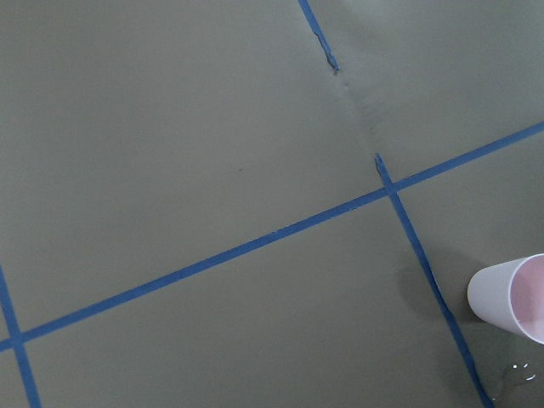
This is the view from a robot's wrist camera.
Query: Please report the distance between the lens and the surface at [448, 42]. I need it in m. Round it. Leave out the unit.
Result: 0.47
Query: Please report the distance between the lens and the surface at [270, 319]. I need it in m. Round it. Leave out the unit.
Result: 0.40
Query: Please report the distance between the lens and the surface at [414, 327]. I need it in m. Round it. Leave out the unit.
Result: 0.41
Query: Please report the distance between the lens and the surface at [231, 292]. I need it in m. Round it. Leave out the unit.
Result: 0.40
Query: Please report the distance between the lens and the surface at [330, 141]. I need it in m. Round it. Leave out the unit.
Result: 0.44
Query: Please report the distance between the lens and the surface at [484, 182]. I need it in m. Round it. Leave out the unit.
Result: 0.44
